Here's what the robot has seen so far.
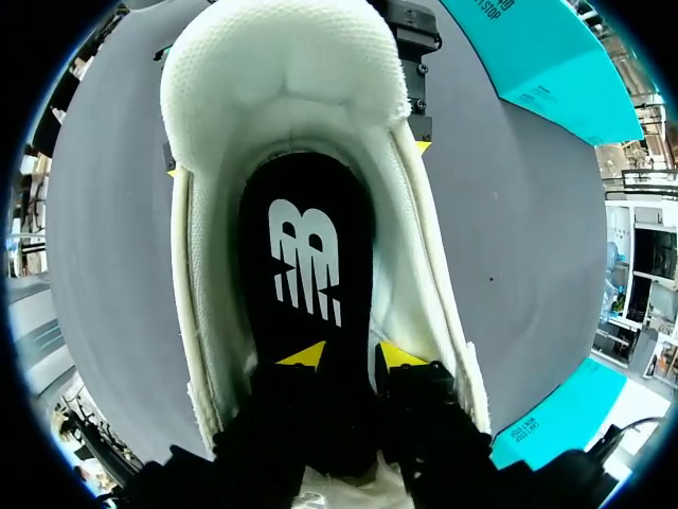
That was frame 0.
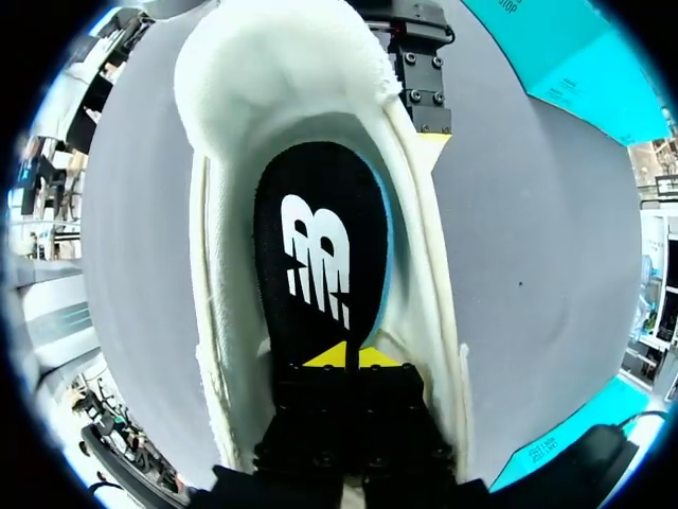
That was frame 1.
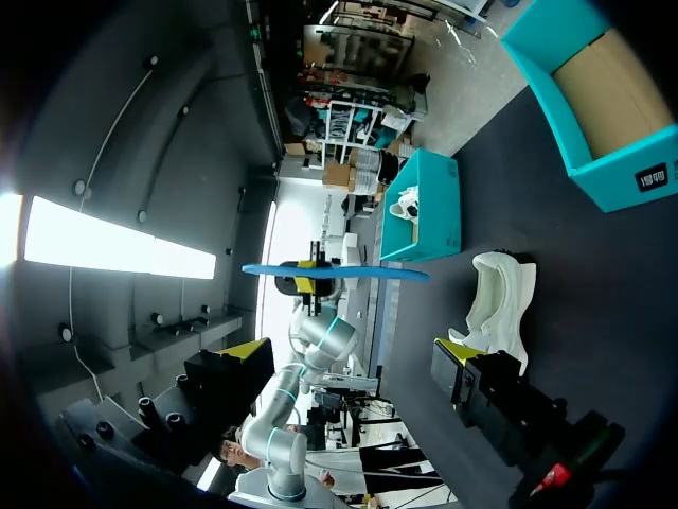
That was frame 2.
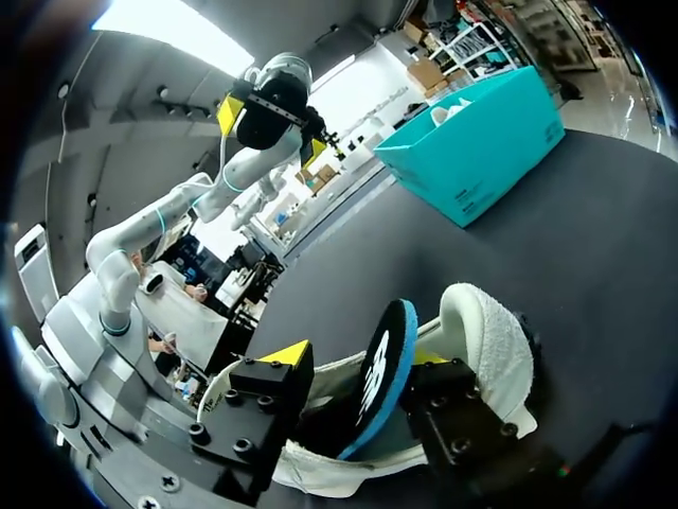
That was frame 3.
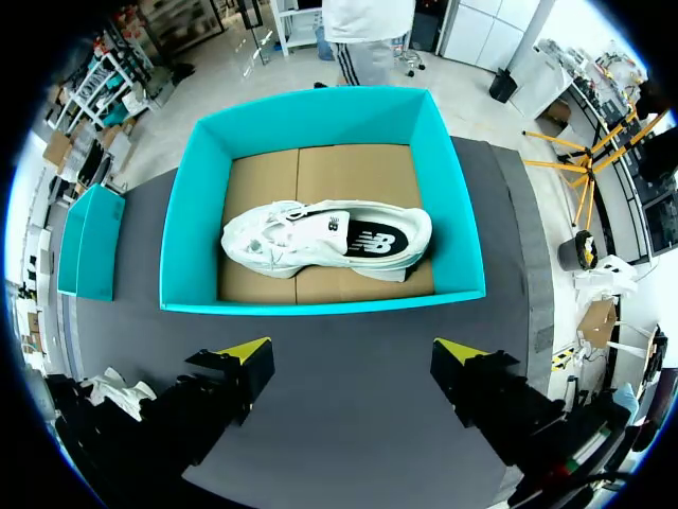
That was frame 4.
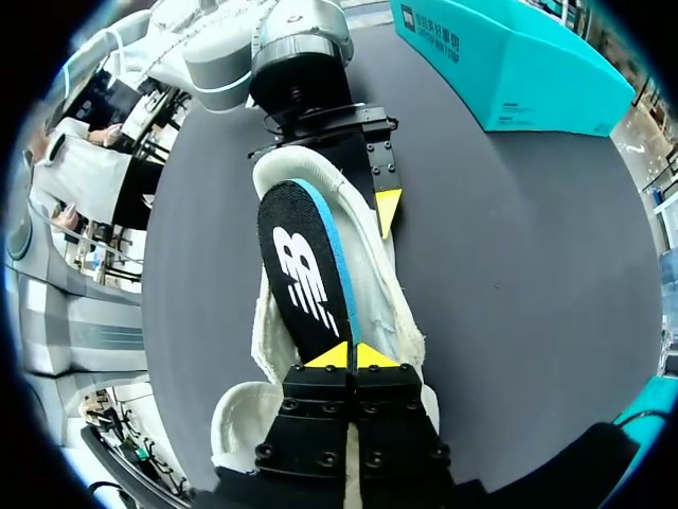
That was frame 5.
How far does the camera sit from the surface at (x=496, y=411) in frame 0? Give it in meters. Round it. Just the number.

0.19

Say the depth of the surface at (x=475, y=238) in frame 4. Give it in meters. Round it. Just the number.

0.20

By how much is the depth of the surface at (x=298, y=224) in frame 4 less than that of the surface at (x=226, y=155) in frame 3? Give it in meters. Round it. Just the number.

3.80

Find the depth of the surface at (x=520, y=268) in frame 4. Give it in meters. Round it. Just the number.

0.34

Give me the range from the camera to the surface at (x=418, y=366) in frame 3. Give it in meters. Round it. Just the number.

0.08

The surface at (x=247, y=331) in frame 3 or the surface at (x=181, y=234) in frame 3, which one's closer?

surface at (x=247, y=331) in frame 3

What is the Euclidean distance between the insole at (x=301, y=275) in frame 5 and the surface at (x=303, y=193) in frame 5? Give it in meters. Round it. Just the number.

0.04

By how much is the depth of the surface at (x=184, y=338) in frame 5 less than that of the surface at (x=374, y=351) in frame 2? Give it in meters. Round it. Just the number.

1.15

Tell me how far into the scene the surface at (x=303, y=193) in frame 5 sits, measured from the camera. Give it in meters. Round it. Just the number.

0.10

